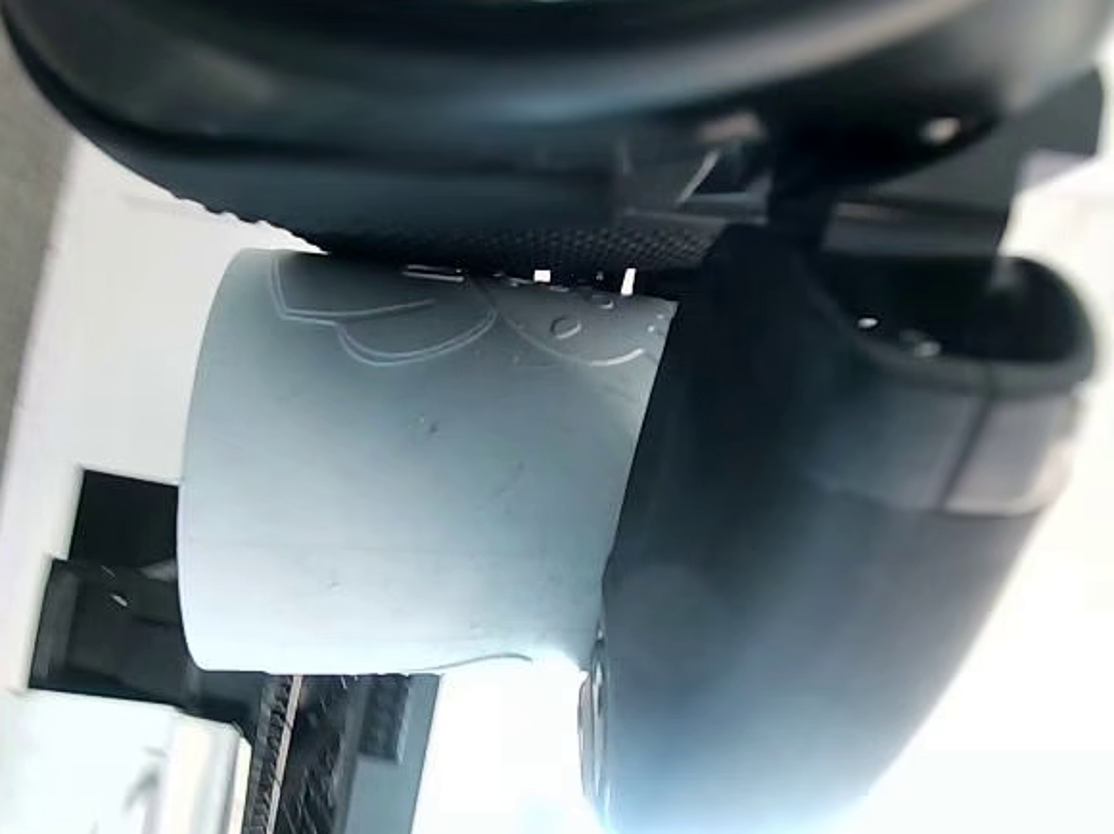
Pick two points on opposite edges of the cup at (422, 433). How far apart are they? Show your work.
Physical size ≈ 5.8 cm
Opposite edges: (391, 672), (442, 282)
Apparent size = √((442 - 391)² + (672 - 282)²) = 393 px
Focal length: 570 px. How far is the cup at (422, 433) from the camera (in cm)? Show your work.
Distance from the camera = focal length × physical size / apparent size = 570 × 5.8 / 393 = 8.4 cm
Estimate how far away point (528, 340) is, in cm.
8.5
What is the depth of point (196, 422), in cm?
7.6
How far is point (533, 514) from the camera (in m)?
0.078
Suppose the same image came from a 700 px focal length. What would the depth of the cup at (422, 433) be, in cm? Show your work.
Distance from the camera = focal length × physical size / apparent size = 700 × 5.8 / 393 = 10.3 cm
